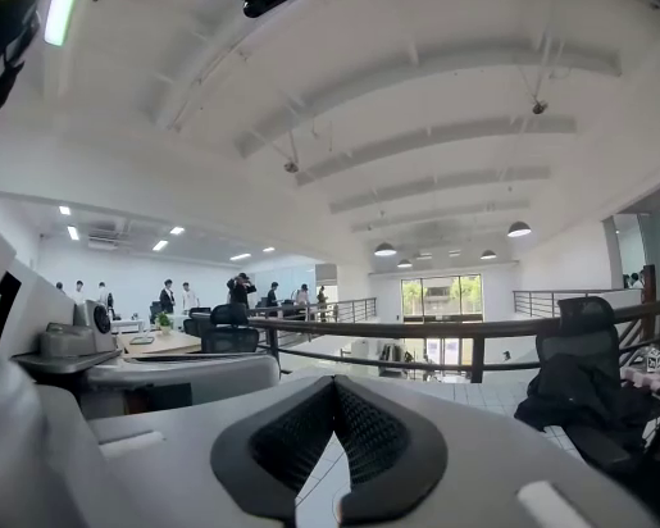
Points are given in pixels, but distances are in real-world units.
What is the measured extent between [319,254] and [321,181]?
1789 millimetres

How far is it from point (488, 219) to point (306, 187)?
5087 mm

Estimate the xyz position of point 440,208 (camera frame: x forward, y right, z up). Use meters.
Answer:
(4.797, 2.999, 1.565)

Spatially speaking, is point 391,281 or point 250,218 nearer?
point 250,218

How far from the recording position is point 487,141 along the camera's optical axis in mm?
2531

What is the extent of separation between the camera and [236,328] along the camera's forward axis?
1.438 m

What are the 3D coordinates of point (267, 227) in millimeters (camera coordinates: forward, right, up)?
(3554, -1183, 696)

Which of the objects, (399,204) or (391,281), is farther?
(391,281)

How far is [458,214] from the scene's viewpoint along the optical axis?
14.907 feet

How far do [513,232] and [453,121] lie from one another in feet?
8.087

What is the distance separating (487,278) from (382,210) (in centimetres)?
386.8

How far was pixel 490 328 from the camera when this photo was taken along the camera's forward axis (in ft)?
2.391

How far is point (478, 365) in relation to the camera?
0.732 m

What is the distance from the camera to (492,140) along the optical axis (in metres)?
2.465

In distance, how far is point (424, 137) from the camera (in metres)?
2.775

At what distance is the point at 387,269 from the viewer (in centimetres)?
651.7

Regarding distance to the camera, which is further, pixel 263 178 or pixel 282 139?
pixel 263 178

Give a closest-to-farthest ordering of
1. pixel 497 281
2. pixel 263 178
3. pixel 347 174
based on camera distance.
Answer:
pixel 263 178 < pixel 347 174 < pixel 497 281

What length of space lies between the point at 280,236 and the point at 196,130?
2.320 metres

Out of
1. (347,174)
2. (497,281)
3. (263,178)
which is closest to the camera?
(263,178)

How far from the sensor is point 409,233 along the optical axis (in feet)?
19.726

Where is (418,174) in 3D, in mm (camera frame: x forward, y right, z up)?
(3843, 1916, 1976)

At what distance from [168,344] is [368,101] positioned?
375.4 cm
